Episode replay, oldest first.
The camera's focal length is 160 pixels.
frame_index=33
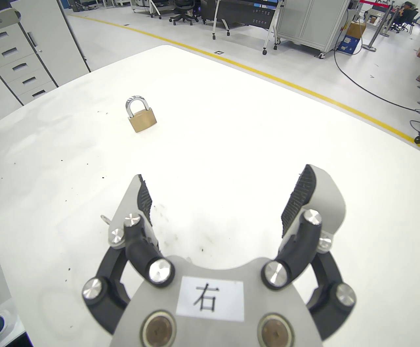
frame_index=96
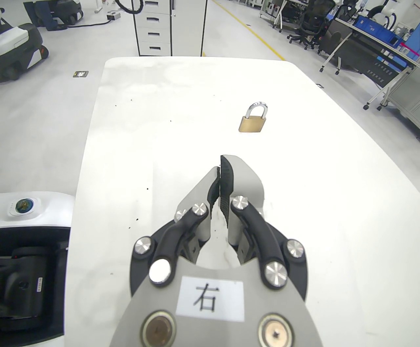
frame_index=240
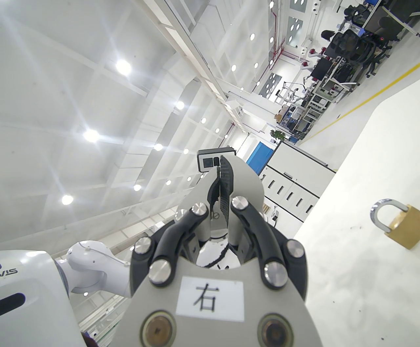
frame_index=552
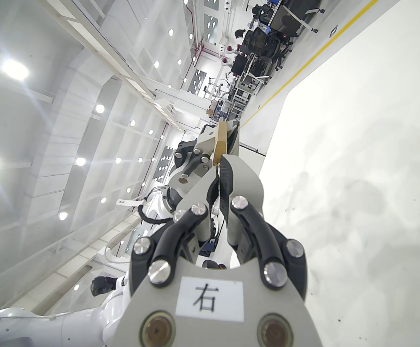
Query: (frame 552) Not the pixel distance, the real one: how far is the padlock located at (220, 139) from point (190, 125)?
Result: 6417 millimetres.
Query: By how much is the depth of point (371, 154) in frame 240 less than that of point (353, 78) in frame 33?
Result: 1677 millimetres.
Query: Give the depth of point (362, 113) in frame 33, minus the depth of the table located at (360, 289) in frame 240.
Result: 1357 millimetres.
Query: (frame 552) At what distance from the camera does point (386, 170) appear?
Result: 160 millimetres.
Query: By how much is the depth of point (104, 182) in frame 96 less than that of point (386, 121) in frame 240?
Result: 146 millimetres.
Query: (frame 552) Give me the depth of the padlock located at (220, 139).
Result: 137 millimetres.
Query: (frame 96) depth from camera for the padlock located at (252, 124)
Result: 291 millimetres.
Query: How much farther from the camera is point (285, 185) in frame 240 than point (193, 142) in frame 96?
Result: 1603 millimetres.
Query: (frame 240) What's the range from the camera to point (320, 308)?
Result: 237 millimetres.
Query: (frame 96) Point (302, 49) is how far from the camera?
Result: 3233 millimetres.
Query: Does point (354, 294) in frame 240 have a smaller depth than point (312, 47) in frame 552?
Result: Yes.
